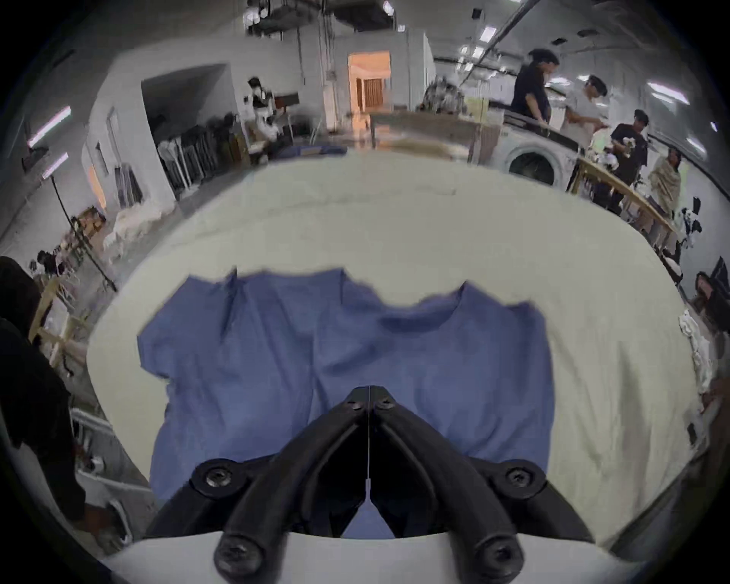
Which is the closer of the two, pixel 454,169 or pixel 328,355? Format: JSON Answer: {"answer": "pixel 328,355"}
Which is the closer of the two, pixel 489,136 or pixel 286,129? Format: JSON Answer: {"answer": "pixel 489,136"}
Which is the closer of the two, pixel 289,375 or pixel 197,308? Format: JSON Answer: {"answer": "pixel 289,375"}
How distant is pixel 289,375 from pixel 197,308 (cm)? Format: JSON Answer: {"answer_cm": 18.2}
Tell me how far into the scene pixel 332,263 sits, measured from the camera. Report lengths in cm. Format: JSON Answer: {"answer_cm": 30.5}
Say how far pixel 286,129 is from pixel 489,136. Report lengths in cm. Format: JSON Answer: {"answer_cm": 471.7}
